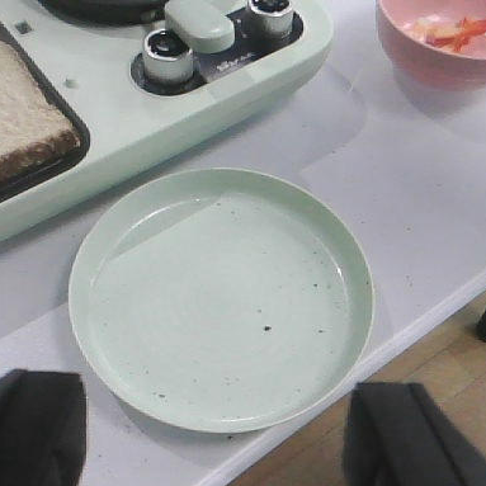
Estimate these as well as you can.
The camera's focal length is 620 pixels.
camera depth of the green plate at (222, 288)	0.396 m
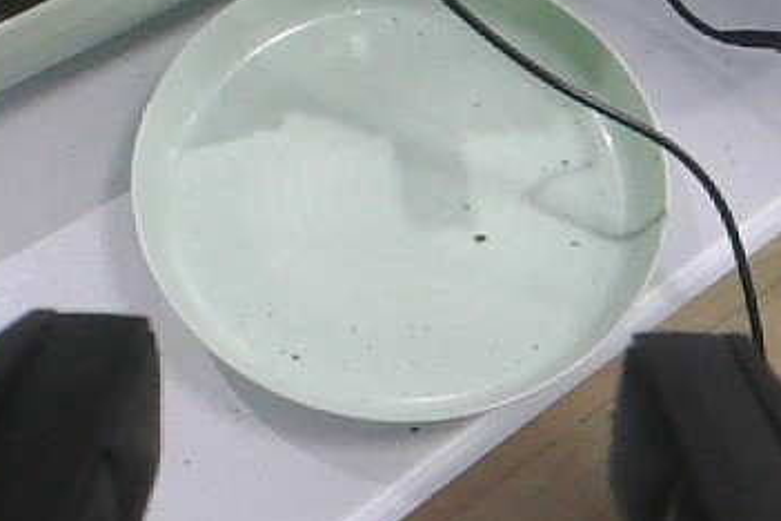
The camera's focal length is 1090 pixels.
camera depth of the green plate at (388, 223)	0.384 m
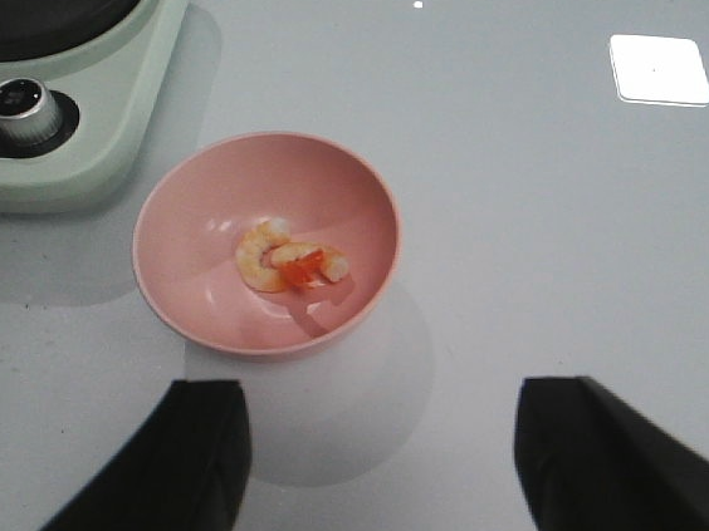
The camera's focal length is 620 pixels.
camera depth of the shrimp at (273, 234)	0.357 m
